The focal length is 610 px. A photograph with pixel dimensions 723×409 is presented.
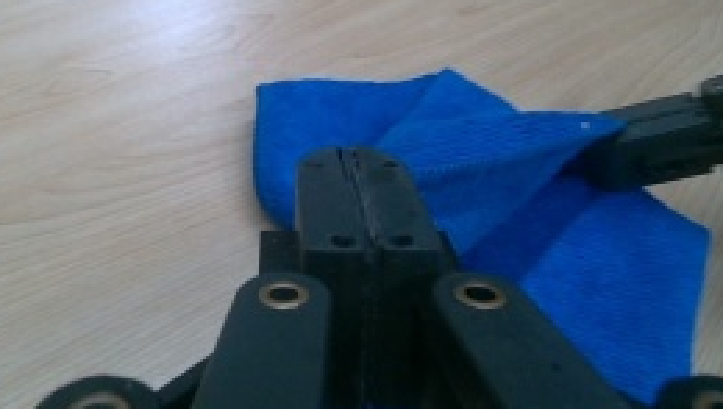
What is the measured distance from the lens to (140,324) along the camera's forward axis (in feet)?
0.65

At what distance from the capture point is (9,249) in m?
0.20

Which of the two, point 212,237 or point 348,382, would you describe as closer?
point 348,382

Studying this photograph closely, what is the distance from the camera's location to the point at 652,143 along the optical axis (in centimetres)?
22.8

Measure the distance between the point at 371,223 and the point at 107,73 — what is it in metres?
0.22

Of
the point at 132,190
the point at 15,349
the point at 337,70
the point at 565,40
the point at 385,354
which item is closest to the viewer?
the point at 385,354

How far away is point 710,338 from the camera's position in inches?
10.19

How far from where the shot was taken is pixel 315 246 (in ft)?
0.27

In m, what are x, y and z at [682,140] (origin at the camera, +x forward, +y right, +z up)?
(0.224, 0.111, 0.023)

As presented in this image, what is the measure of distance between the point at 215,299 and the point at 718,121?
0.18m

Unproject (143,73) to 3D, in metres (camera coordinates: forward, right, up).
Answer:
(0.273, -0.104, 0.062)

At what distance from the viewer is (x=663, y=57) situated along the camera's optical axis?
0.40m

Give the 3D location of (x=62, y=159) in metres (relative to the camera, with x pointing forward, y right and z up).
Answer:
(0.231, -0.121, 0.018)

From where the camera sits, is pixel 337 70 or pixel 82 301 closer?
pixel 82 301

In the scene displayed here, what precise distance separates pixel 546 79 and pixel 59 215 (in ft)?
0.86

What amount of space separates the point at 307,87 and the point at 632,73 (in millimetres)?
213

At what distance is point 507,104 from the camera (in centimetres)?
30.4

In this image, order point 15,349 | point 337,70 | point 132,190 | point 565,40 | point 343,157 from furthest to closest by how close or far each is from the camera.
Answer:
point 565,40, point 337,70, point 132,190, point 15,349, point 343,157

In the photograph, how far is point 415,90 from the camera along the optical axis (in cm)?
29.3

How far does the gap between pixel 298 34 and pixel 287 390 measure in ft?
0.94

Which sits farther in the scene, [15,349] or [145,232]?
[145,232]

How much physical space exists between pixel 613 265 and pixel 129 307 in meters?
0.18

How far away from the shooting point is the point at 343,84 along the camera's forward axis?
27.7 cm
